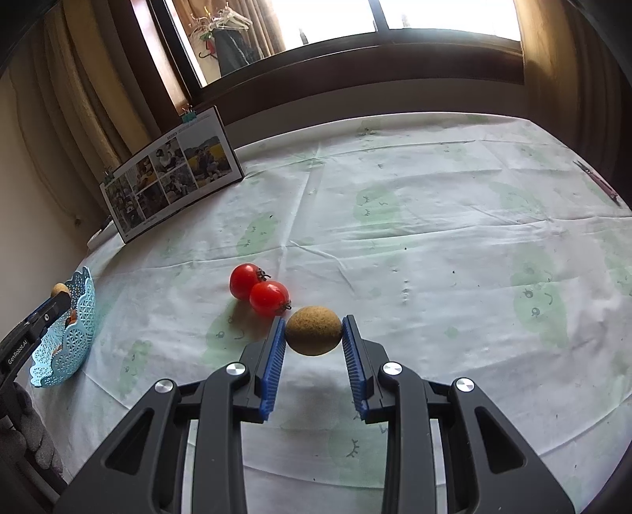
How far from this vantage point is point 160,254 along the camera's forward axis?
29.8 centimetres

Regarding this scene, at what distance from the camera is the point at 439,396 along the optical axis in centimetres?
6.6

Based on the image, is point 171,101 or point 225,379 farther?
point 171,101

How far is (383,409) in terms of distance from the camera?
0.064 meters

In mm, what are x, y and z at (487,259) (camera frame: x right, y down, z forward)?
(128, -1, 147)

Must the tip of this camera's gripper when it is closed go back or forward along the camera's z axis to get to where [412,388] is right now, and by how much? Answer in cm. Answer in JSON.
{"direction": "back", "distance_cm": 6.3}

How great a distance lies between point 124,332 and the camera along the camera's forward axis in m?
0.209

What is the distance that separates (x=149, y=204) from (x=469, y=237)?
490 millimetres

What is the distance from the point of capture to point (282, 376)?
0.453 ft

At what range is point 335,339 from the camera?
4.48 inches

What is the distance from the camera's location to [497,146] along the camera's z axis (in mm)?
248

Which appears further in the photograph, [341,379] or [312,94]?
[312,94]

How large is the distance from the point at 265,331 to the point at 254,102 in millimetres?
724

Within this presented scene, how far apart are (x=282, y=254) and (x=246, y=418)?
0.163m

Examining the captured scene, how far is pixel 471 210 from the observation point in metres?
0.184

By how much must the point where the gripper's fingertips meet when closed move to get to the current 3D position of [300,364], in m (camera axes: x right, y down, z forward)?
(-0.009, 0.027, 0.011)

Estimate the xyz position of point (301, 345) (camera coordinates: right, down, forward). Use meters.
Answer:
(-0.006, 0.041, 0.114)

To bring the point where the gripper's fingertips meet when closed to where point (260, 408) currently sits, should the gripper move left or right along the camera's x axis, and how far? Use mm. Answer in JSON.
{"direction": "left", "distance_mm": 18}

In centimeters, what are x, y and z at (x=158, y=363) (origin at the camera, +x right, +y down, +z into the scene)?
(-13.6, 9.0, 16.8)

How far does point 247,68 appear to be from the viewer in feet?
2.029

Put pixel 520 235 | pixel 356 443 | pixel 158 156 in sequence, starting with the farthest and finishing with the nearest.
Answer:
pixel 158 156 → pixel 520 235 → pixel 356 443

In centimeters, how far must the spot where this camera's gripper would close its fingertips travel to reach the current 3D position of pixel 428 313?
7.1

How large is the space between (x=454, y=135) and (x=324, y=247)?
0.290 metres

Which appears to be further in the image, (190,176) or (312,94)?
(312,94)

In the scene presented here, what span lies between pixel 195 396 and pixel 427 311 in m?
0.134

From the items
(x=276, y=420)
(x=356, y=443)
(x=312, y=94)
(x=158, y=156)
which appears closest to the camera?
(x=356, y=443)

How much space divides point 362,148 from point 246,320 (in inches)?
11.32
